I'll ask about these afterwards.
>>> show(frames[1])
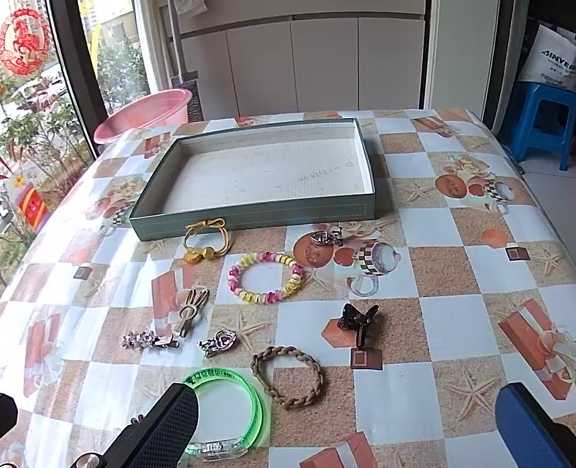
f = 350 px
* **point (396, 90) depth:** 148.5 cm
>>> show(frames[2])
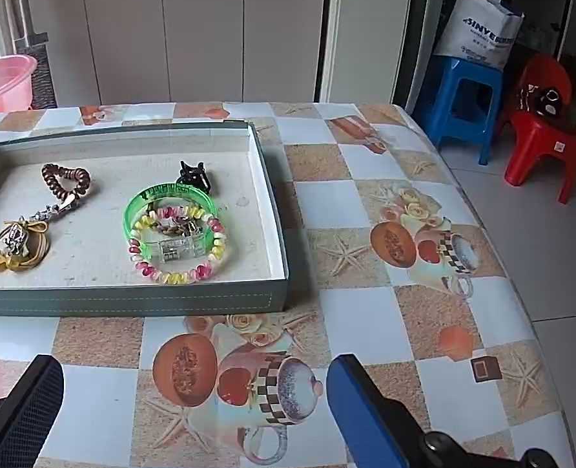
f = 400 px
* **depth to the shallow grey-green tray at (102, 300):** 23.5 cm
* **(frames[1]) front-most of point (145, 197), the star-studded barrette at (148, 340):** The star-studded barrette at (148, 340)
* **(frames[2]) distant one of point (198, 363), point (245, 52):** Point (245, 52)
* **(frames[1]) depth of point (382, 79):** 146.3 cm
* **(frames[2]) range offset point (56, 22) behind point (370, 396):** 102.9 cm
